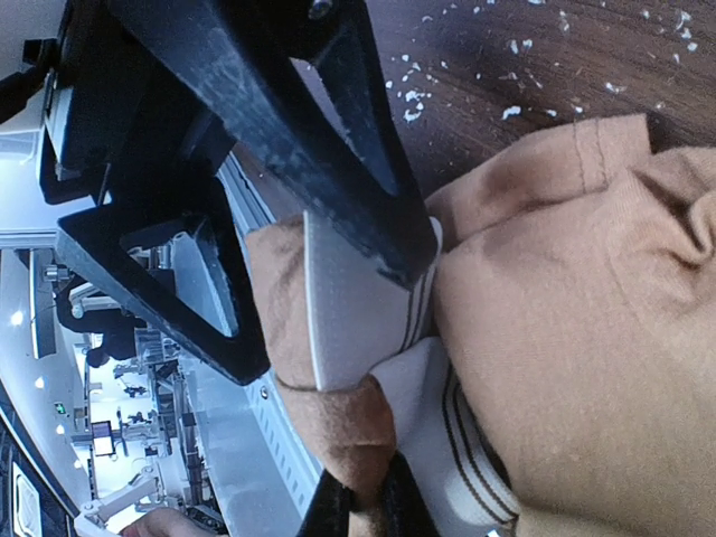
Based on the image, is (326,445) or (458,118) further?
(458,118)

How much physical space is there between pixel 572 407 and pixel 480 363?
0.023 metres

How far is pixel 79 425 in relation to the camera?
2.742m

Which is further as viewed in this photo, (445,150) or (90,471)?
(90,471)

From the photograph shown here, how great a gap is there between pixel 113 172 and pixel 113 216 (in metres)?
0.014

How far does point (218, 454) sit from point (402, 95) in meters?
0.522

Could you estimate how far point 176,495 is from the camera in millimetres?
779

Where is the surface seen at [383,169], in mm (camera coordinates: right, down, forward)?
(4, -20, 77)

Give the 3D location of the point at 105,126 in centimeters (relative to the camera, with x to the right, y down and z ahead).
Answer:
(-6.5, -3.5, 7.7)

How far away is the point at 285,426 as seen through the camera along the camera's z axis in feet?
0.769

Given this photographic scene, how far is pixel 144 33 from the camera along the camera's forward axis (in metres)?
0.049

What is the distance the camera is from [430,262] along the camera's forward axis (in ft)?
0.240

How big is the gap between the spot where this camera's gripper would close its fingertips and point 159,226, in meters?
0.098

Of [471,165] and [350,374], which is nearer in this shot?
[350,374]

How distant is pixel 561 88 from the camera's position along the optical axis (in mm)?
82

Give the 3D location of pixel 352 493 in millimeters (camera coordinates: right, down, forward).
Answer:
(-2, 50, 73)

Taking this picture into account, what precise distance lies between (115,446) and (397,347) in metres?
3.740

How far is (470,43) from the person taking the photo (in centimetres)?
10.5

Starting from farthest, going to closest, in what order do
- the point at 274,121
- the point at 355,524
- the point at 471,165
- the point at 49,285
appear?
the point at 49,285
the point at 471,165
the point at 355,524
the point at 274,121

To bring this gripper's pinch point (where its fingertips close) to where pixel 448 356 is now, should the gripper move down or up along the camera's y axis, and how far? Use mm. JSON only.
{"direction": "up", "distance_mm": 31}

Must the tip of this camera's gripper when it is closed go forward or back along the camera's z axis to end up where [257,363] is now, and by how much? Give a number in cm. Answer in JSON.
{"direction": "forward", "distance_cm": 1.7}

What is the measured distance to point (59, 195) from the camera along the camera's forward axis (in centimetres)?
9.7

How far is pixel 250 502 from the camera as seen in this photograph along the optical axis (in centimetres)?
35.1

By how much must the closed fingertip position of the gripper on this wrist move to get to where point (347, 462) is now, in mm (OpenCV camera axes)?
(-5, -13, -19)

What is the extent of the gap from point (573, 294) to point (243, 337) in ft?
0.297

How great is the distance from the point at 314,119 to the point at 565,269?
0.053 meters

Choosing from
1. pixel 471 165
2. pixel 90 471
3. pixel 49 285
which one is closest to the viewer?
pixel 471 165
